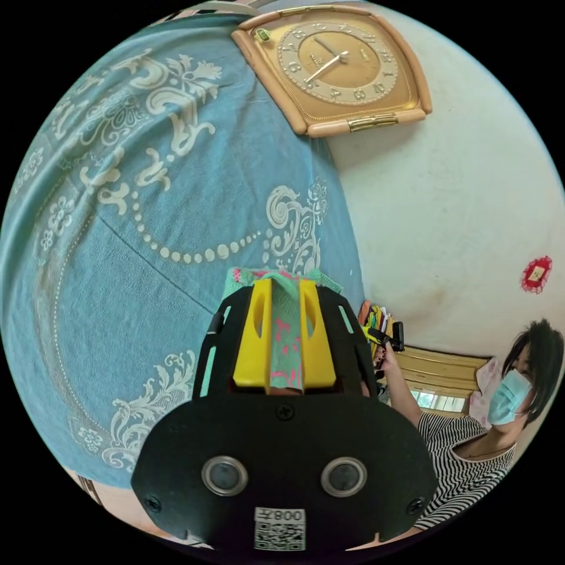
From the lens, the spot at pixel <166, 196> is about 7.5 in away.
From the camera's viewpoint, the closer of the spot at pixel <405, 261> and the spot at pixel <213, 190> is the spot at pixel <213, 190>.
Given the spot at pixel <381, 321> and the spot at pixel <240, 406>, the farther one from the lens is the spot at pixel <381, 321>.
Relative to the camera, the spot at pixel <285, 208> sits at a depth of 16.0 in.
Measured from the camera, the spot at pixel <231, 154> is 10.0 in away.
